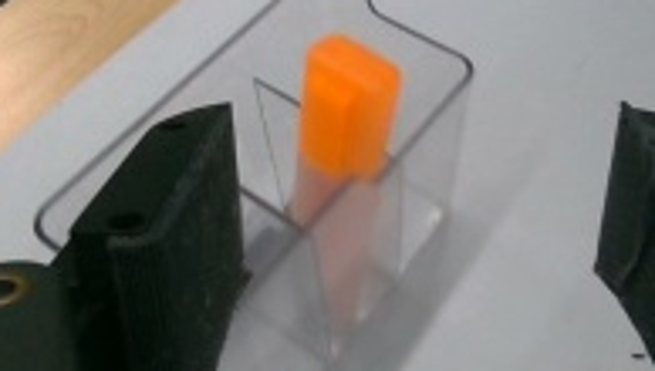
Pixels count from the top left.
Operator: For this photo, is pixel (339, 214) or the container @ (423, 65) closer to the camera?
Robot: Pixel (339, 214).
Operator: How far does the marker @ (342, 139) lie from the point of view of this shot, in metres?
Robot: 0.204 m.
Operator: Determine whether pixel (197, 133) or pixel (464, 197) is closer to the camera.
Robot: Pixel (197, 133).
Operator: Check whether the distance from the camera to pixel (346, 345) exceeds 0.2 m.
Robot: Yes.
Operator: distance from camera to pixel (150, 261), in metres?
Robot: 0.079 m.
Operator: I'd like the distance from the camera to pixel (400, 328). I need it in metres.
Robot: 0.276 m.
